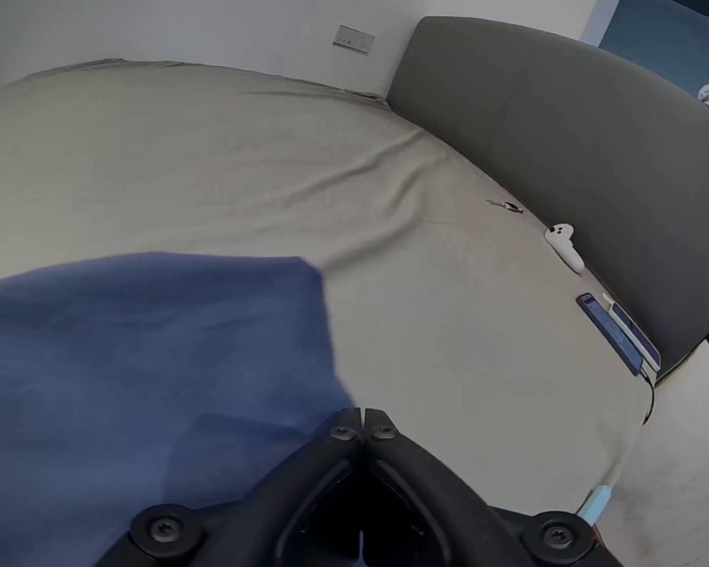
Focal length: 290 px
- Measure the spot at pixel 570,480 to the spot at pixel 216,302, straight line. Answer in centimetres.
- 28.1 centimetres
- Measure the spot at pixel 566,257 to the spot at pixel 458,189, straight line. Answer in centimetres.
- 26.5 centimetres
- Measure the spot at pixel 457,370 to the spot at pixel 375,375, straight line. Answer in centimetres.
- 6.5 centimetres
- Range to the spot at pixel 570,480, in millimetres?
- 142 millimetres
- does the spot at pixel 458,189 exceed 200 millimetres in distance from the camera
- yes
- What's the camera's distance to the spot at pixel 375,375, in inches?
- 6.6 inches
